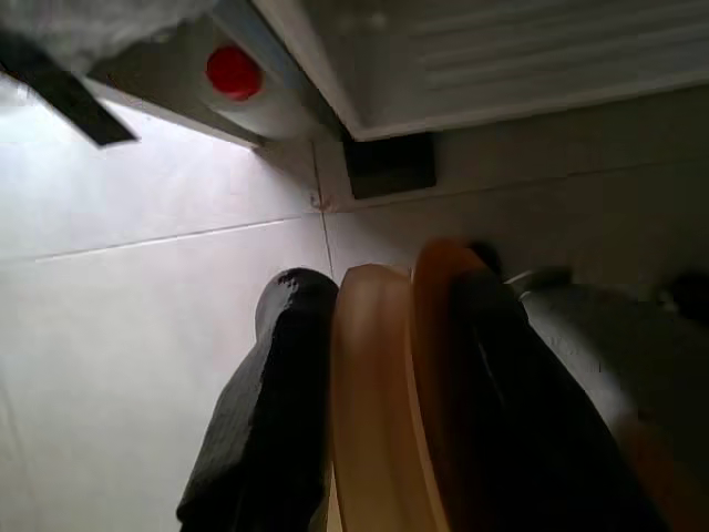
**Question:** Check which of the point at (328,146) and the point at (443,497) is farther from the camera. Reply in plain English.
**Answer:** Looks like the point at (328,146).

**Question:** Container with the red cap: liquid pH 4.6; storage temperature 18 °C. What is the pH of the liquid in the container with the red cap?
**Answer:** The pH of the liquid in the container with the red cap is 4.6.

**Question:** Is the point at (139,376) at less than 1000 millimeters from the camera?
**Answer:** yep

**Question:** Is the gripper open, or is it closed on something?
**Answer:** The gripper is closed on brown, curved objects held between its fingers.

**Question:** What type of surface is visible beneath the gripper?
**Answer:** A light-coloured tiled floor.

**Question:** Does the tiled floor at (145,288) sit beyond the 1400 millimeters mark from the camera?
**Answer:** nope

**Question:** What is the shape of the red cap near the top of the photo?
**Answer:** Round.

